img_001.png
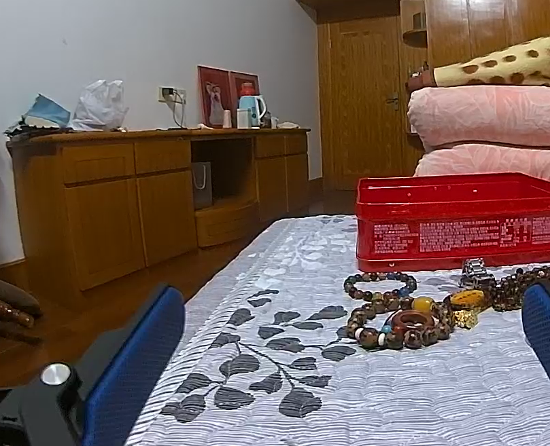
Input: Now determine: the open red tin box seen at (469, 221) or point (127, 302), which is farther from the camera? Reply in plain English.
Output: Point (127, 302) is the more distant one.
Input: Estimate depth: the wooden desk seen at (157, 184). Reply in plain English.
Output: Looks like 1.874 metres.
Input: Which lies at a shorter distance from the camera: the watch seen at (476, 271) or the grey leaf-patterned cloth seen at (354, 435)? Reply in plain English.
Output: The grey leaf-patterned cloth is in front.
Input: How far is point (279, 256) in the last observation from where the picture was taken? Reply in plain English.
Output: 0.471 metres or so.
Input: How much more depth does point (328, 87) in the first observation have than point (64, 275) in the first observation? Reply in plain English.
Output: About 2.728 metres further away.
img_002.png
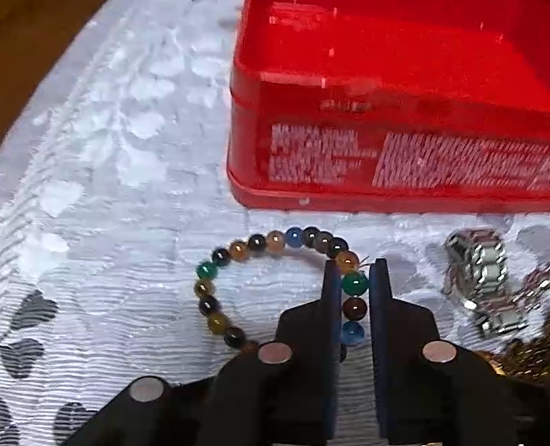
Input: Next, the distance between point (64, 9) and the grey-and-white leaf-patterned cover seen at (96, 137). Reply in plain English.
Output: It comes to 1.482 metres.
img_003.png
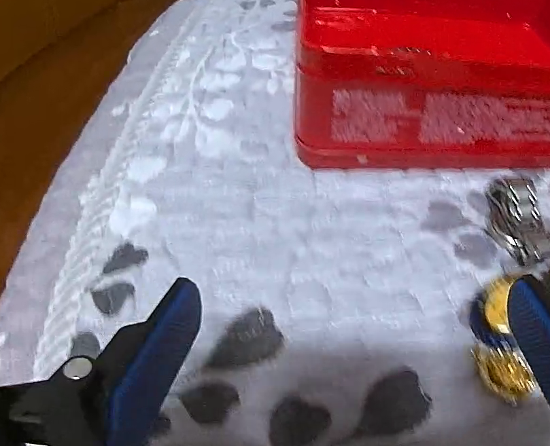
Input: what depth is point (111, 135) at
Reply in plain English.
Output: Looks like 0.241 metres.
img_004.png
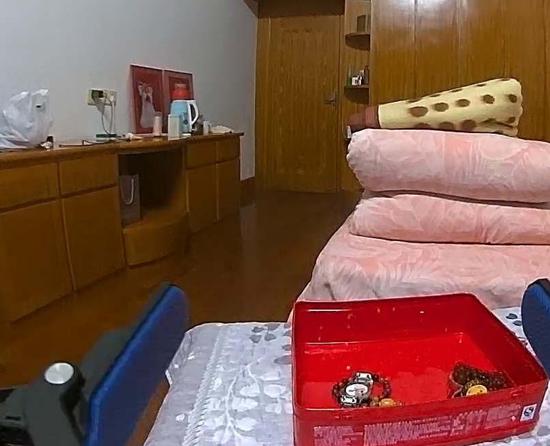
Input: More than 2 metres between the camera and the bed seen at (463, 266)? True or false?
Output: False.
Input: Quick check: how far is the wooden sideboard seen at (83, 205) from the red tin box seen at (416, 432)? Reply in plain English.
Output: About 1.674 metres, straight-line.
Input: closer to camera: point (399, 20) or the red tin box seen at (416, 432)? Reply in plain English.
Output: The closer one is the red tin box seen at (416, 432).
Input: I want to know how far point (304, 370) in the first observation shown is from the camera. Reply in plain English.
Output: I'd estimate 0.234 metres.
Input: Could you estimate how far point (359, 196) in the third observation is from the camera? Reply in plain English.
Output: It's about 0.200 metres away.
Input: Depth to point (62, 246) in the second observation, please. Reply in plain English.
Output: That's 0.165 metres.
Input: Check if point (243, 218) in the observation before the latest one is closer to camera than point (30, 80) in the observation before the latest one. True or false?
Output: True.
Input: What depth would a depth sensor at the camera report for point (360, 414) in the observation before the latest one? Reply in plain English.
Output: About 0.133 metres from the camera.
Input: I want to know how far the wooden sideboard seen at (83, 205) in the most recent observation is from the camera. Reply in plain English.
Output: Looks like 1.683 metres.
